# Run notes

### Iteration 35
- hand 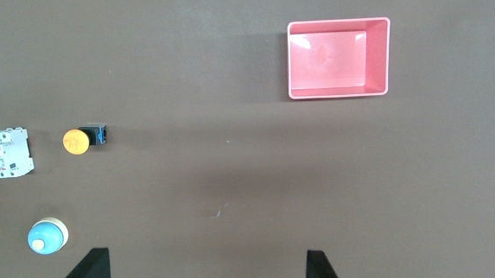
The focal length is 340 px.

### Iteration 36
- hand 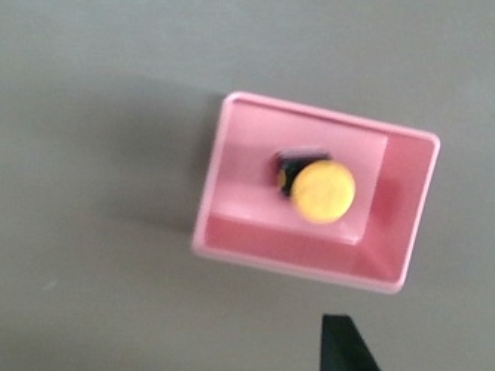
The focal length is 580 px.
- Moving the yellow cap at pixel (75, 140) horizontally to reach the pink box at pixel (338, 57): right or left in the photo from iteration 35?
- right
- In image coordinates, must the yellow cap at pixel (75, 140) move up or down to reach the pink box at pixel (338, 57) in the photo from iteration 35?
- up
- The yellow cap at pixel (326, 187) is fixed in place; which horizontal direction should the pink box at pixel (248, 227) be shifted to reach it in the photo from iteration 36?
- right
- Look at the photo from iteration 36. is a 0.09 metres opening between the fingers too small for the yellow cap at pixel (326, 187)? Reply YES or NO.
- NO
